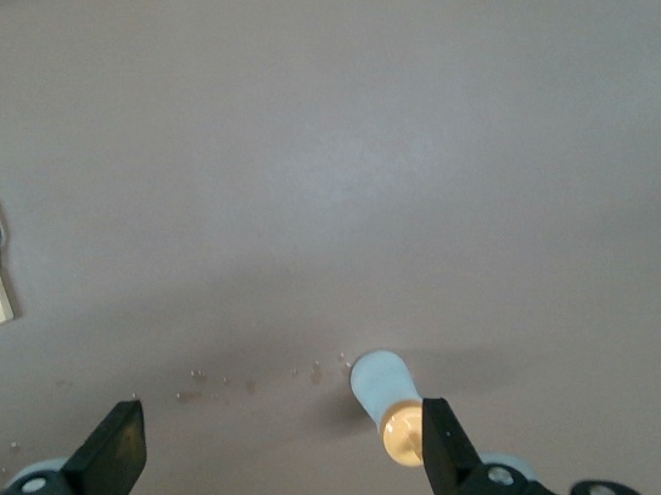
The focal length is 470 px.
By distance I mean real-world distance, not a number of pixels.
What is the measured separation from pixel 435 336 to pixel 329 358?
5.19 inches

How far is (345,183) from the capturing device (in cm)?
56.1

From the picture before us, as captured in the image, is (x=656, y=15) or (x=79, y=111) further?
(x=656, y=15)

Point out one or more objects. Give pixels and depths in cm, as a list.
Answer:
- bottle (387, 404): 45.7 cm

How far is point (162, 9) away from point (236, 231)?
27.3 centimetres

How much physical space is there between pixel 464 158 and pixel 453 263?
12.8 cm

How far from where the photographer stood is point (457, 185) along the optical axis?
0.57 meters

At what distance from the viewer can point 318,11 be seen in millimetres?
546

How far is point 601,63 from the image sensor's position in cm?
58.0

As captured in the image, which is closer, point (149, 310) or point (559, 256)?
point (149, 310)

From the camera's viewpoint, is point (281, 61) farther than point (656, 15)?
No

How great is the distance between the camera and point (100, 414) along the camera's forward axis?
55.1 cm

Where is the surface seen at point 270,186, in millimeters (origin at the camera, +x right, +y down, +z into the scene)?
(-71, -72, 553)

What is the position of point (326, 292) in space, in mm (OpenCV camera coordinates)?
(-5, 53, 566)

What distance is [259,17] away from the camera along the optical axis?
0.54 metres

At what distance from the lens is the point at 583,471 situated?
608mm

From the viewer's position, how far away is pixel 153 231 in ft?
1.78

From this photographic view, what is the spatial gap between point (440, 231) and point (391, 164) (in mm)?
100
